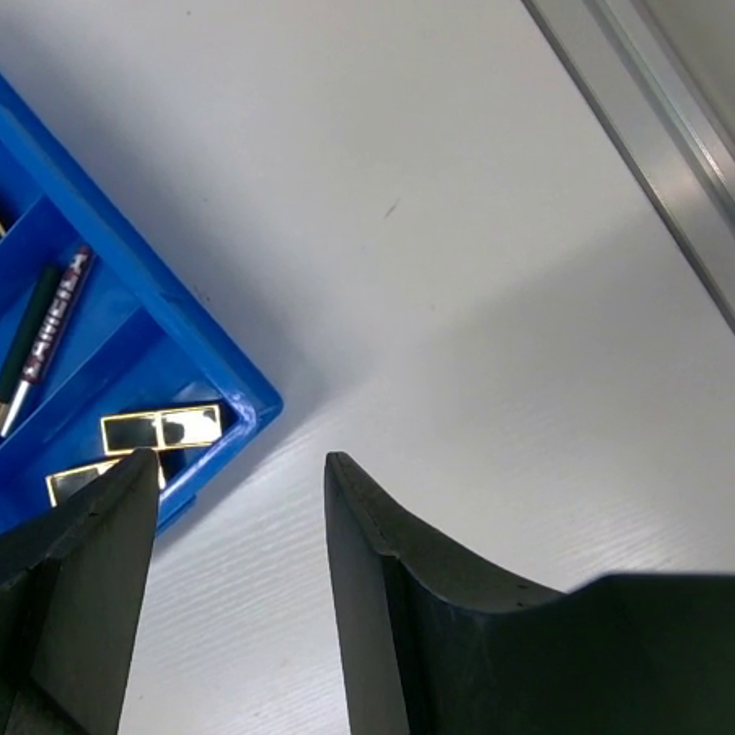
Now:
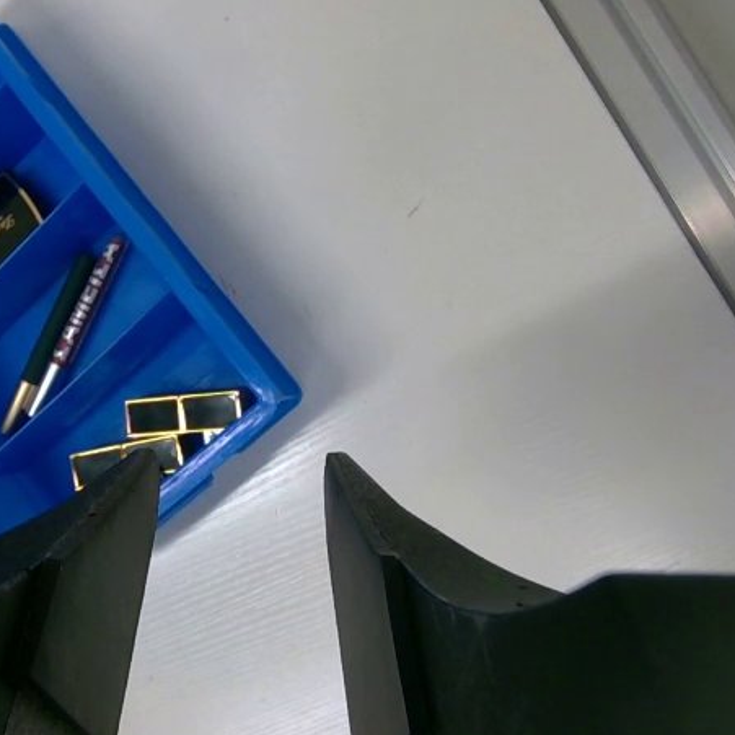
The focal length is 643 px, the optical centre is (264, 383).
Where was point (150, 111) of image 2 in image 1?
[113, 113]
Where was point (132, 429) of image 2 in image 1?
[110, 446]
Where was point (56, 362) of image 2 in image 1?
[26, 379]
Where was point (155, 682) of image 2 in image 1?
[146, 701]
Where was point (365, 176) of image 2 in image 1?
[340, 176]
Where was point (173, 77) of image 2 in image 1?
[135, 76]
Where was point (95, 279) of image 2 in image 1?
[63, 292]
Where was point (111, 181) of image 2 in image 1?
[74, 192]
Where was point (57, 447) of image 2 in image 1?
[33, 467]
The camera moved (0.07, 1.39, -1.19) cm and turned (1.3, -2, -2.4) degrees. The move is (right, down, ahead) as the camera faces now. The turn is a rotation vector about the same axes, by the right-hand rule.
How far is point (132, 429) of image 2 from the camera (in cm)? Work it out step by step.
In image 1: (110, 446)
Lens distortion: small
Without the rotation = (110, 446) rotated by (-1.3, 2, 2.4) degrees = (130, 454)
Disparity in y = 454 − 429 = 25 px
Pixels from centre = 454 − 383 = 71 px
Depth = (focal length × move down − pixels from centre × move ahead) ÷ disparity = (643 × 1.39 − 71 × (-1.19)) ÷ 25 = (893.77 − (-84.49)) ÷ 25 = 978.26 ÷ 25 = 39.1 cm
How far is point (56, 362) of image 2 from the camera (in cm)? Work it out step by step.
In image 1: (26, 379)
Lens distortion: small
Without the rotation = (26, 379) rotated by (-1.3, 2, 2.4) degrees = (51, 384)
Disparity in y = 384 − 362 = 22 px
Pixels from centre = 384 − 383 = 1 px
Depth = (focal length × move down − pixels from centre × move ahead) ÷ disparity = (643 × 1.39 − 1 × (-1.19)) ÷ 22 = (893.77 − (-1.19)) ÷ 22 = 894.96 ÷ 22 = 40.7 cm
